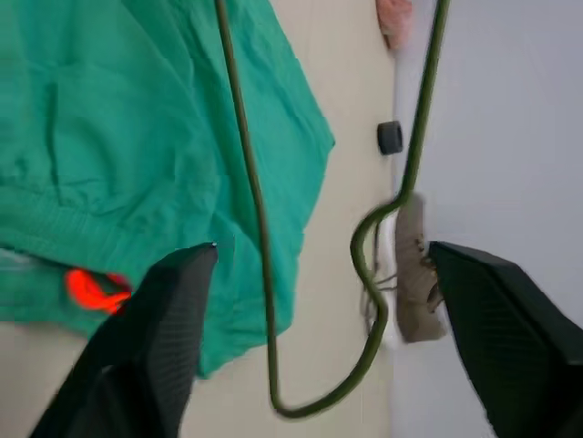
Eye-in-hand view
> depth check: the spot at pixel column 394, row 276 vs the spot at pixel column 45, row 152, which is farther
spot at pixel column 394, row 276
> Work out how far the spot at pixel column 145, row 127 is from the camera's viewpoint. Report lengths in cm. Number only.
18.6
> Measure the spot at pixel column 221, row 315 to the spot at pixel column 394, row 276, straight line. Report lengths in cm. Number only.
40.7
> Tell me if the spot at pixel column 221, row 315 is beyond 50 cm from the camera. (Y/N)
N
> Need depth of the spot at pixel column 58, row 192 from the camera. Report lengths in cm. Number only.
15.8
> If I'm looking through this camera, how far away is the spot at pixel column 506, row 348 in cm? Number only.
6.9
